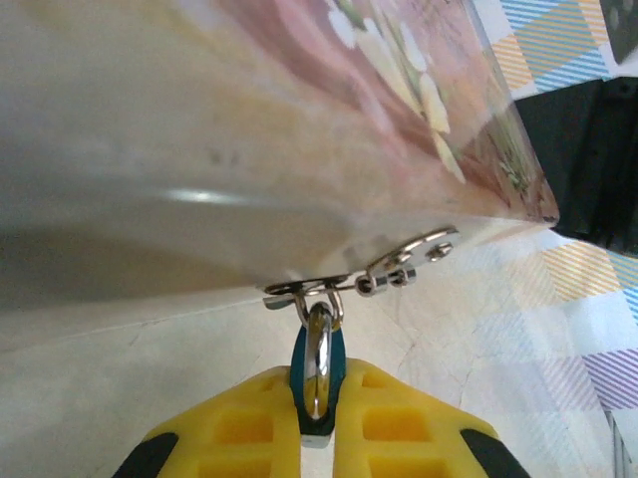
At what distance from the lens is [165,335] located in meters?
0.105

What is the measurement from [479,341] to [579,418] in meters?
0.263

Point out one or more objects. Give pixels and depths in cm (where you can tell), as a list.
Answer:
- thin shackle [319,345]: 7.4 cm
- padlock [300,359]: 7.7 cm
- metal hasp [399,267]

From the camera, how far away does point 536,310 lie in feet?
1.448

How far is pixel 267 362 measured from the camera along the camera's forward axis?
0.421 ft

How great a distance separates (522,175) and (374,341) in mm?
102

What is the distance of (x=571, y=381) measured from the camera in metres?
0.462

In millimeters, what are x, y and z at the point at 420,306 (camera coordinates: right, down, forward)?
(61, 38, 225)

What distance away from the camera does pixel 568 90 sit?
0.152 metres

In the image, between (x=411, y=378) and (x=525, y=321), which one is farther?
(x=525, y=321)

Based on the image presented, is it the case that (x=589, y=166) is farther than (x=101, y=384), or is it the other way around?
(x=589, y=166)

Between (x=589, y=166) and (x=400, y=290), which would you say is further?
(x=400, y=290)

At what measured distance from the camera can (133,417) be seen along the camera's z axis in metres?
0.092

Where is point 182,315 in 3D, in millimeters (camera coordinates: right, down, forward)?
(-37, 21, 111)

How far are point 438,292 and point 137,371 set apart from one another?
19.7 cm

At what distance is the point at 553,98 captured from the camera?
6.09 inches

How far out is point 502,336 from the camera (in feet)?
1.046

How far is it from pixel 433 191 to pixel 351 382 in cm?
4.3
